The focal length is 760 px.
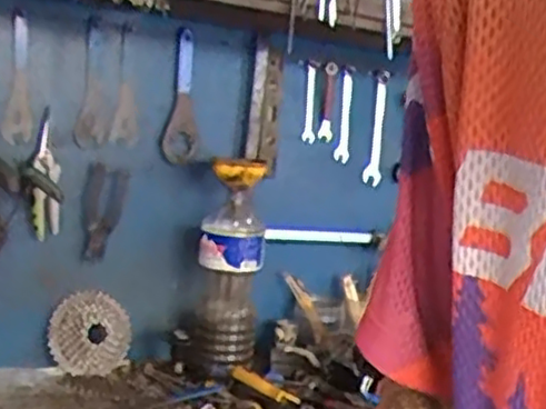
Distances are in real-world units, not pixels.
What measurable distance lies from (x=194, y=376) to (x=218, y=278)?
16.4 cm

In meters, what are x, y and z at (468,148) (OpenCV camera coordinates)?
(0.076, -0.022, 0.301)

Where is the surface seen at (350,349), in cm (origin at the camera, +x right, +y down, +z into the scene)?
(12.7, 23.7, 125.5)

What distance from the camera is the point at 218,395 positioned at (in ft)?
3.680

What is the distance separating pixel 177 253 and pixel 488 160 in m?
1.045

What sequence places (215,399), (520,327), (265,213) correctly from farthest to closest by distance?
1. (265,213)
2. (215,399)
3. (520,327)

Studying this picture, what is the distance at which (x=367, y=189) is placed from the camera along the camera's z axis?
4.933 feet

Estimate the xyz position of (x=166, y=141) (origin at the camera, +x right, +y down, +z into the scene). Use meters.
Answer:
(-0.179, -0.105, 1.273)

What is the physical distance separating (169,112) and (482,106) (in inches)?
39.80

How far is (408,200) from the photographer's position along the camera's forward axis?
38.4 cm

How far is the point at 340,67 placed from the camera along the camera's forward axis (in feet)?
4.687

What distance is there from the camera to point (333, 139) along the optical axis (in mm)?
1450

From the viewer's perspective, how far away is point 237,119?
4.342 ft

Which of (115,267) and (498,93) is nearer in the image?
(498,93)

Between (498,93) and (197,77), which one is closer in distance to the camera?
(498,93)

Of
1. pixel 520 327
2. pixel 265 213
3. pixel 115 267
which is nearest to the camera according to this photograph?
pixel 520 327

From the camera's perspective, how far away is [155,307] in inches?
50.02

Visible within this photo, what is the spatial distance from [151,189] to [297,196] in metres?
0.285

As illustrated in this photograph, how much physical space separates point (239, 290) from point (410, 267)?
869 millimetres

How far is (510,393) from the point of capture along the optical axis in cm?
28.4

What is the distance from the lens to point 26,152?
1.129m

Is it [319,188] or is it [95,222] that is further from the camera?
[319,188]

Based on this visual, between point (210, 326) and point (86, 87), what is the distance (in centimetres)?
43.7
